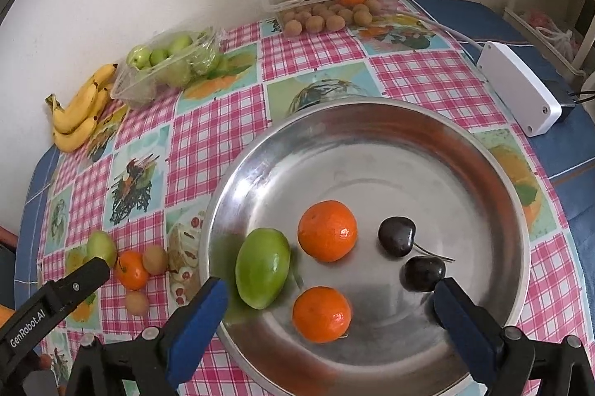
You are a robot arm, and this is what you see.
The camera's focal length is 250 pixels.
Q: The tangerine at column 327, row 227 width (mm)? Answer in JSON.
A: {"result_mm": 39}
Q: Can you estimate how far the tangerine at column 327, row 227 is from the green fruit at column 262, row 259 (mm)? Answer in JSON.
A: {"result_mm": 47}
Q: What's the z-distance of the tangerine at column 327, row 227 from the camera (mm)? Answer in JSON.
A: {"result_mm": 159}
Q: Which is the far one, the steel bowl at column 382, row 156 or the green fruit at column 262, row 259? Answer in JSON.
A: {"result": "steel bowl"}
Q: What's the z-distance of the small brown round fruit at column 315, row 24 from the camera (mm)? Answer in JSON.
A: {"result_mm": 282}
